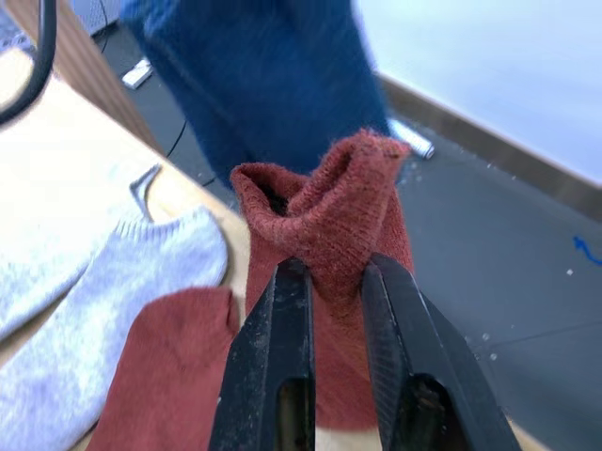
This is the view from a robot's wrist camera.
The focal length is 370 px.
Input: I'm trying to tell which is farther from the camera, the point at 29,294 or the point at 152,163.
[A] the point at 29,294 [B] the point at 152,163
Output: [B] the point at 152,163
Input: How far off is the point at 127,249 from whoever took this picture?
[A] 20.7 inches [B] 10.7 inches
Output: [B] 10.7 inches
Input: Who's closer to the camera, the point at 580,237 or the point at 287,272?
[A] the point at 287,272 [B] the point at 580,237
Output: [A] the point at 287,272
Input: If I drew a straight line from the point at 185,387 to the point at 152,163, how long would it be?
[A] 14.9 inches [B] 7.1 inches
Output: [B] 7.1 inches
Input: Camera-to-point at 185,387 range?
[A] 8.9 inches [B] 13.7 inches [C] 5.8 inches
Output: [A] 8.9 inches
